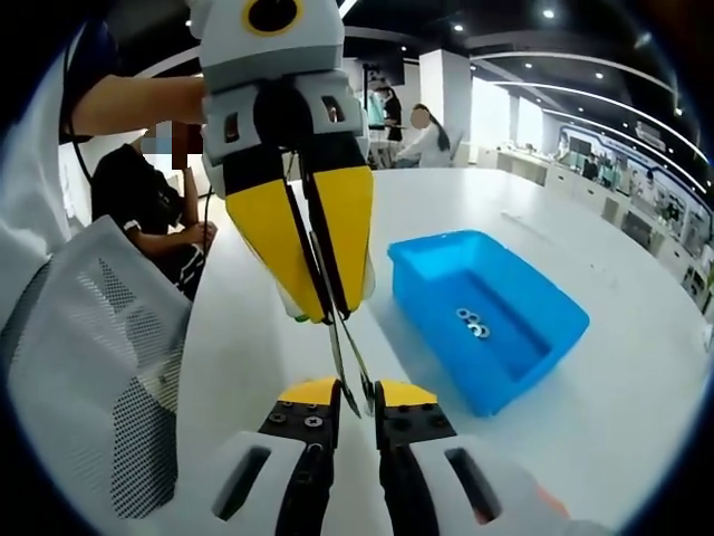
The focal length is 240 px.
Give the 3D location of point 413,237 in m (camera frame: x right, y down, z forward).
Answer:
(0.080, -0.054, 0.343)

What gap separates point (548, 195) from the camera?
0.626 meters

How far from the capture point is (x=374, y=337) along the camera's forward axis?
7.70 inches

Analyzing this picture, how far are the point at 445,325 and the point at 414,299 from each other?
0.045m

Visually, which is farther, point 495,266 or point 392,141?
point 392,141

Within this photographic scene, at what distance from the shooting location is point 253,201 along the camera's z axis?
65mm

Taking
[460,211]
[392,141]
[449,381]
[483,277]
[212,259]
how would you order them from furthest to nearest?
[392,141] > [460,211] > [212,259] > [483,277] > [449,381]

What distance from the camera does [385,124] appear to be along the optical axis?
1691mm

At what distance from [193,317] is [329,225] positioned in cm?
23.5

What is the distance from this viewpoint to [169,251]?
596mm

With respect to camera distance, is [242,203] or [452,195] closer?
[242,203]

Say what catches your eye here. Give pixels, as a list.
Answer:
- mesh chair [100,334]

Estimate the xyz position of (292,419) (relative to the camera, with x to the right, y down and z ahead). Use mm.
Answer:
(-23, 50, 67)

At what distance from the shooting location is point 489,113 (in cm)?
340.5

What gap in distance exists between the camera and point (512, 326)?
0.189 meters

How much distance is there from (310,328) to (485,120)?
5.156 metres

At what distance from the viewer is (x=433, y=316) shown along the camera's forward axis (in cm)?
16.7

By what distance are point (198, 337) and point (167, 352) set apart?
0.148 feet
